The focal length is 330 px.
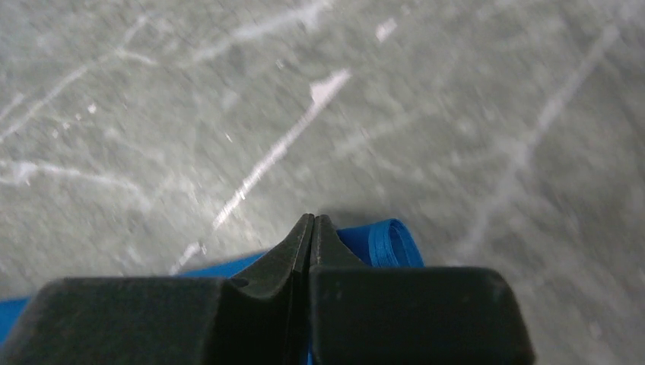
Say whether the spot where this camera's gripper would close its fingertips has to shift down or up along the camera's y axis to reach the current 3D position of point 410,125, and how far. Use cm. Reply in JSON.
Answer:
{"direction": "up", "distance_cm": 4.3}

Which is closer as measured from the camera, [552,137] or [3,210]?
[552,137]

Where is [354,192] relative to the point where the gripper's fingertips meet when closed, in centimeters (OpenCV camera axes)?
(1.8, -1.3, 0.2)

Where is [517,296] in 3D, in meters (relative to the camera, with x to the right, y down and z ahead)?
(0.078, 0.048, 0.136)

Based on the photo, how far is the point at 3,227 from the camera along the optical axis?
0.659 feet

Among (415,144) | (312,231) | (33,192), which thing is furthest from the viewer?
(33,192)

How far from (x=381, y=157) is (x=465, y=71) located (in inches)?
2.02

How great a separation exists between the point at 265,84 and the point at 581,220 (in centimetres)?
15.0

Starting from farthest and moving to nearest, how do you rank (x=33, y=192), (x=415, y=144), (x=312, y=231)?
(x=33, y=192) → (x=415, y=144) → (x=312, y=231)

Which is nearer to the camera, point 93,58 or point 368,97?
point 368,97

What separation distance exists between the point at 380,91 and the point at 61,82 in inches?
7.32

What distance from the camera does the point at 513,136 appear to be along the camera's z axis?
13.6 centimetres

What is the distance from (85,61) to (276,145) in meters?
0.128

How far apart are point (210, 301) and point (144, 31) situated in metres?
0.195

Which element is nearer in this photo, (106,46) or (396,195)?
(396,195)

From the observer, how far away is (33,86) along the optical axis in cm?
19.6

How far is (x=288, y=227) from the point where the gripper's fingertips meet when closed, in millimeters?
17

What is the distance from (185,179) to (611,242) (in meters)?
0.192

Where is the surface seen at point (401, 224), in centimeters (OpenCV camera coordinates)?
(3.2, 1.9, 14.4)

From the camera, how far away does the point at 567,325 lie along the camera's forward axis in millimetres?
132

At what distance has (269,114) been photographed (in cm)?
16.1

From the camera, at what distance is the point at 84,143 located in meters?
0.187

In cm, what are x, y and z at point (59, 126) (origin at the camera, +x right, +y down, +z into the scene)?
(-15.8, -3.2, 19.1)

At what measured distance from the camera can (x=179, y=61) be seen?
17.3 cm

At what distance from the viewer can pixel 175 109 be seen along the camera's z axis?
0.174 m

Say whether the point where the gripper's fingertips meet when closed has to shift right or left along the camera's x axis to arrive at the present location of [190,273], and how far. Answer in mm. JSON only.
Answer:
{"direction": "left", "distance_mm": 66}

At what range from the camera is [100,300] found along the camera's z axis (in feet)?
0.105
